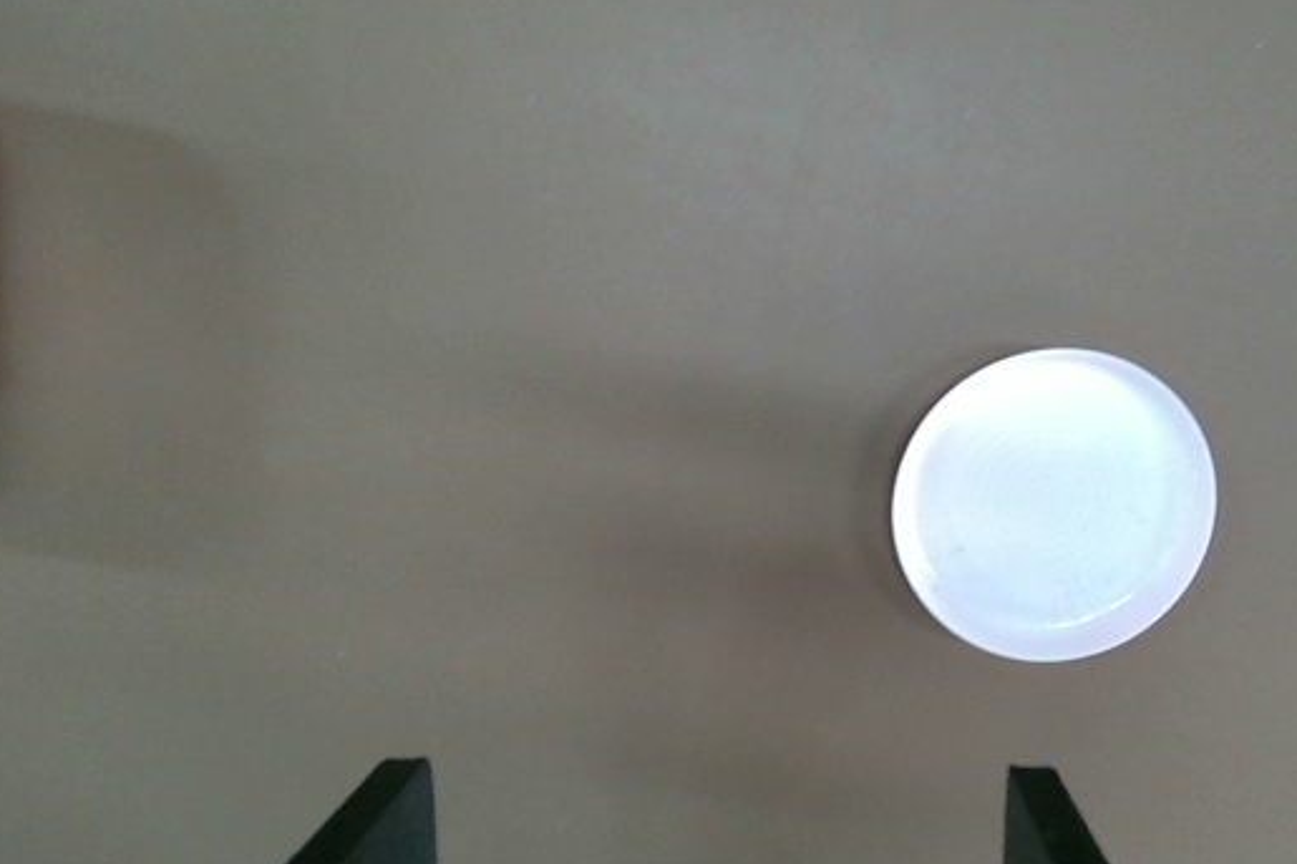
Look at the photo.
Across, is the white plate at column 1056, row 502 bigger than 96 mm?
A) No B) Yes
B
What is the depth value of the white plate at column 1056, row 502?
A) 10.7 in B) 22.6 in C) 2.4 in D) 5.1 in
B
